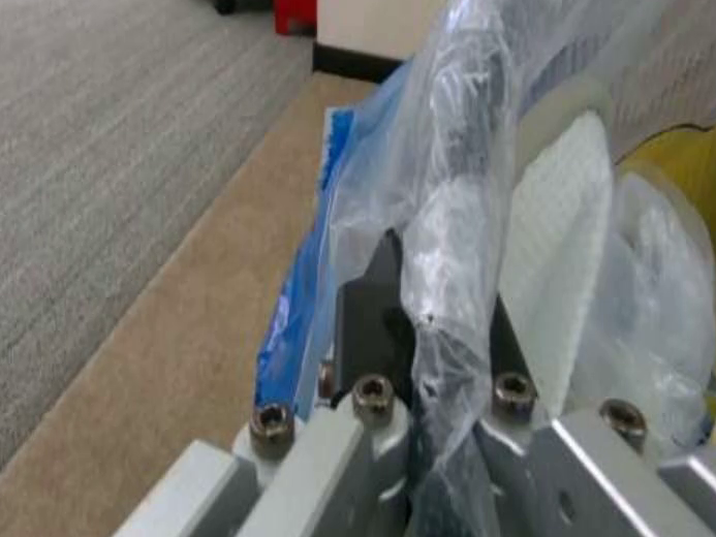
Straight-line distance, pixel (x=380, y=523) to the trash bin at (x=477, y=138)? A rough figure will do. It comes to 6 cm.
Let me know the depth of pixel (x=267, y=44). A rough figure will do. Somewhere near 119 cm.
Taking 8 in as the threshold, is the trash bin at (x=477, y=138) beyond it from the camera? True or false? False.
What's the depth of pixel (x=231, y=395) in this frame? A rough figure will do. Approximately 54 cm.
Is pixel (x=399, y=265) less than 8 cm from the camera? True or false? False.
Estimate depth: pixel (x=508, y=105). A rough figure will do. Close to 11 cm.
